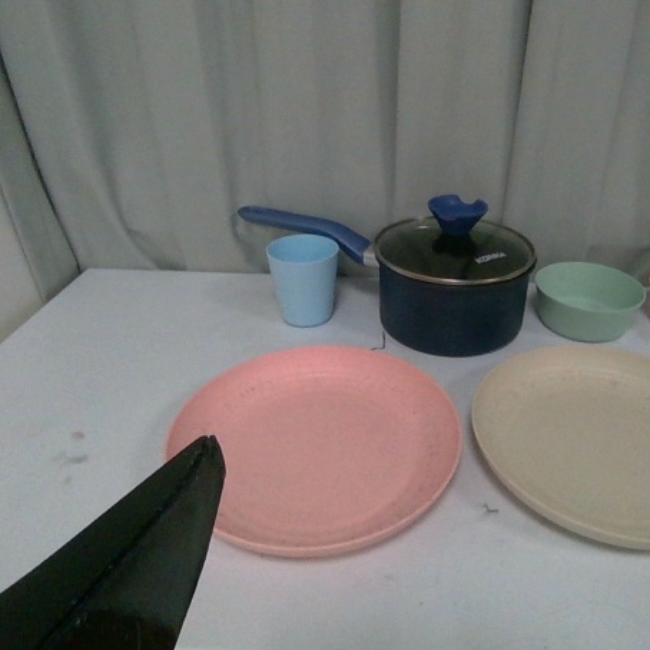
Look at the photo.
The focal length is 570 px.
Operator: In normalised coordinates running from -1 at the right edge to +1 at the left edge, is the beige plate at column 587, row 431's horizontal coordinate positive or negative?
Robot: negative
Operator: Sliding the beige plate at column 587, row 431 straight sideways out of the frame, which way is the shorter trip, left or right?
Robot: right
